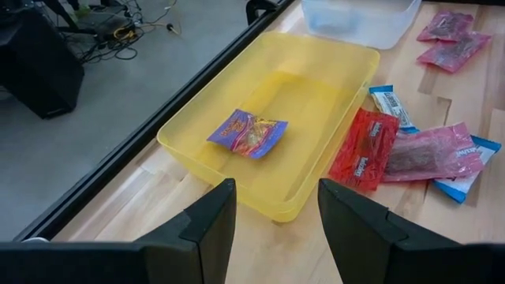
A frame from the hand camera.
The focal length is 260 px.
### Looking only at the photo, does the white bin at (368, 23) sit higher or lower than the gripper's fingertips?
Higher.

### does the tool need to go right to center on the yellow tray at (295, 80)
Yes.

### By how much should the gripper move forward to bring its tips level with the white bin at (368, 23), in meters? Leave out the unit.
0.368

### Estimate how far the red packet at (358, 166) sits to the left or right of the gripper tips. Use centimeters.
right 10.8

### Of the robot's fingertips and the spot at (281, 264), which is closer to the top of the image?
The robot's fingertips.

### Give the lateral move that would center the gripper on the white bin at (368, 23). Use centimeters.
right 17.7

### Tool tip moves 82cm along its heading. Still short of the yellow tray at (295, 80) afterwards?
No.

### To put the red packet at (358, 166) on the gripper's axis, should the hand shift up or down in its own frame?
down

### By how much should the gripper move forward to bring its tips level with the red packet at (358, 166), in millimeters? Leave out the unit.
170

